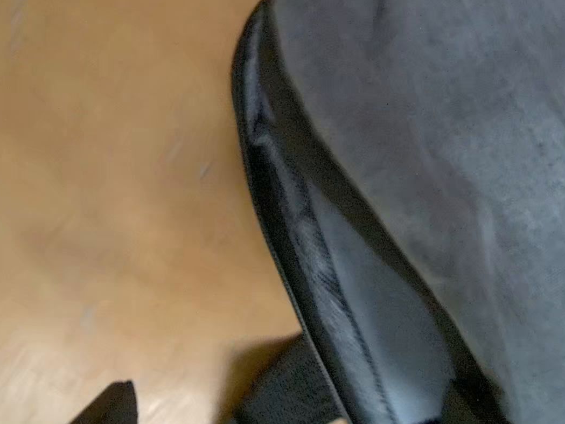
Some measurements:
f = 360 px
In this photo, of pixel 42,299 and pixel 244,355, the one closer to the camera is pixel 42,299.
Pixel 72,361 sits 12.5 centimeters from the camera.
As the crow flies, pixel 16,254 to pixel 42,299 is 1.6 centimeters.
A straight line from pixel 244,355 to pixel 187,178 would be 6.7 centimeters long.
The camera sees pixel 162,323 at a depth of 13.2 centimeters.
